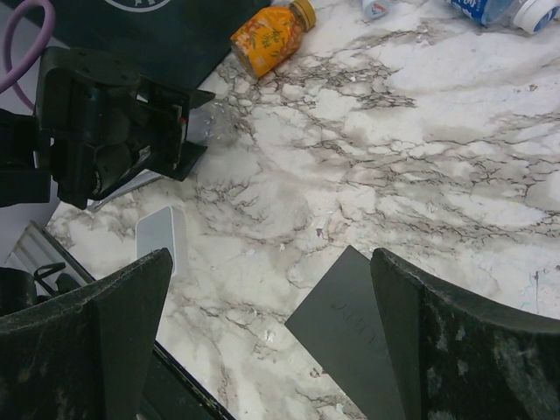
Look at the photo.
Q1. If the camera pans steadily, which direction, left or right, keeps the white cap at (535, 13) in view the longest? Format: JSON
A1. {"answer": "right"}

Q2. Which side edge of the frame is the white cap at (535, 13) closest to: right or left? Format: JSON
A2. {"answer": "right"}

